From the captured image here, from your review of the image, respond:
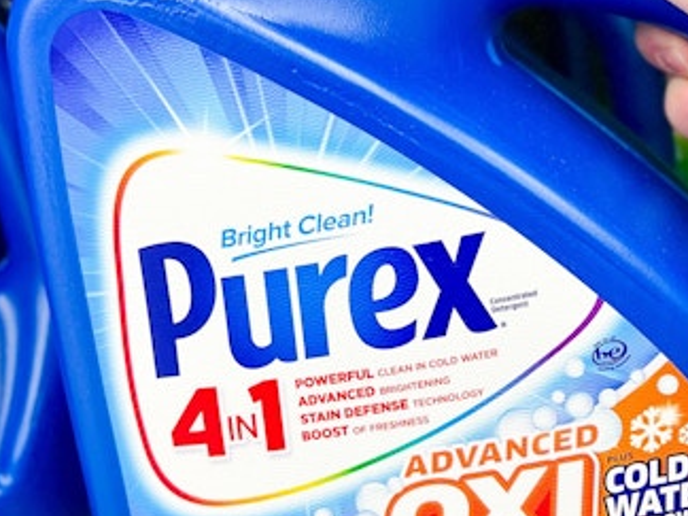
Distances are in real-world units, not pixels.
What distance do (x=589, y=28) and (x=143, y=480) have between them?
353 millimetres

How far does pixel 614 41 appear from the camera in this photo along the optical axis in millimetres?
684

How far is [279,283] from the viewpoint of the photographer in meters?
0.50

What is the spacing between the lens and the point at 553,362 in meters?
0.50

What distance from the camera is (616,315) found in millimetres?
494

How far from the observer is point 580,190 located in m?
0.49

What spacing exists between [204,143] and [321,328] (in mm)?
82

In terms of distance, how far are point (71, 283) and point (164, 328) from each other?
40 millimetres

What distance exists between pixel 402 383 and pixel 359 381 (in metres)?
0.02

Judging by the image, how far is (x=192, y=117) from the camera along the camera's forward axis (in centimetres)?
49

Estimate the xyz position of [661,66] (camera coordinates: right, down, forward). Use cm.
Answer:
(13, -8, 54)

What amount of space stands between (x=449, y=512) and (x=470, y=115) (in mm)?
155

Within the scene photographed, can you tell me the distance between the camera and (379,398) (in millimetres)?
507

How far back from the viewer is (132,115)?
490mm

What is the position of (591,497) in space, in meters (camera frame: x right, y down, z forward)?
(0.10, 0.09, 0.51)

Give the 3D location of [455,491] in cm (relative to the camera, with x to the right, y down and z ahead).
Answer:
(4, 9, 51)

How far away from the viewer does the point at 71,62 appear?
0.49m

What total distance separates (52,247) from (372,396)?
14cm
